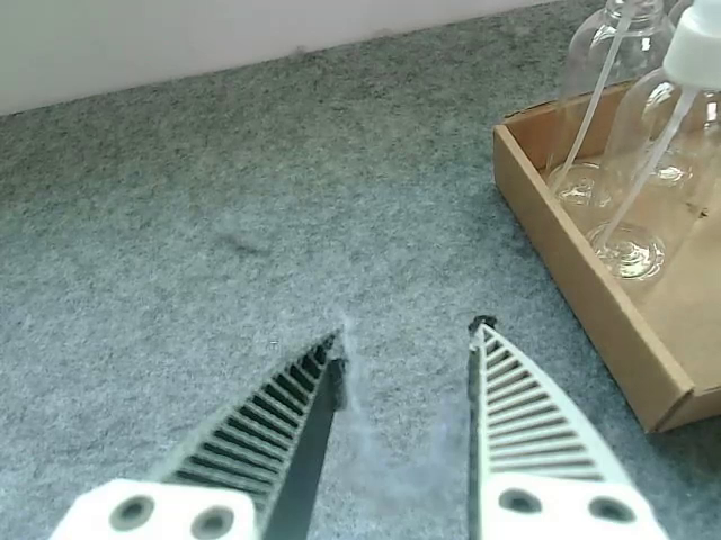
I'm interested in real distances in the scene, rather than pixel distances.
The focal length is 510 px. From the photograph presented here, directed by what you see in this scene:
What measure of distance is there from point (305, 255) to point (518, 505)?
8.55 inches

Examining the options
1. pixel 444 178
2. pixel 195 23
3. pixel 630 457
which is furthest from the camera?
pixel 195 23

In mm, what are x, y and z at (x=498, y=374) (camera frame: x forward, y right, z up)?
(113, 31, -23)

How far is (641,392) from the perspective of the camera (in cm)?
19.3

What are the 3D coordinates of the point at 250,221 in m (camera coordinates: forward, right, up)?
(0.309, -0.066, 0.029)

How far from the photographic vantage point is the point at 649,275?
0.792 ft

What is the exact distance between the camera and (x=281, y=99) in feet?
1.253

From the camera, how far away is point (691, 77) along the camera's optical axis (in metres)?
0.167

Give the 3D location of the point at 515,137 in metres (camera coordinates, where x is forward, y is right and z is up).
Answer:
(0.274, 0.084, 0.070)

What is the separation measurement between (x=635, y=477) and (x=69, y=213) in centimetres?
35.1

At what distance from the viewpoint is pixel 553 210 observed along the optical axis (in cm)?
22.8

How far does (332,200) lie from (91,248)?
152 mm

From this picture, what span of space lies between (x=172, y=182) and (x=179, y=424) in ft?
0.568

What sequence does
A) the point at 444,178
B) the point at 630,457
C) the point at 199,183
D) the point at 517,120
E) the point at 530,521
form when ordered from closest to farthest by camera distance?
1. the point at 530,521
2. the point at 630,457
3. the point at 517,120
4. the point at 444,178
5. the point at 199,183

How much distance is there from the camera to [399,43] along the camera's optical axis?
0.403 meters

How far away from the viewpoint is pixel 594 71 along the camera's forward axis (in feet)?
0.683

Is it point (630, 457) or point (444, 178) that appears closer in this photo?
point (630, 457)

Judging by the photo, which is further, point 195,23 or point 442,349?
point 195,23

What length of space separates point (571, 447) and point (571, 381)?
0.138m

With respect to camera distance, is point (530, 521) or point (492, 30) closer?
point (530, 521)

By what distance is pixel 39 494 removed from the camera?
22.6 centimetres

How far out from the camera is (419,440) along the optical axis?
212 mm

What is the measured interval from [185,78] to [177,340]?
253 mm
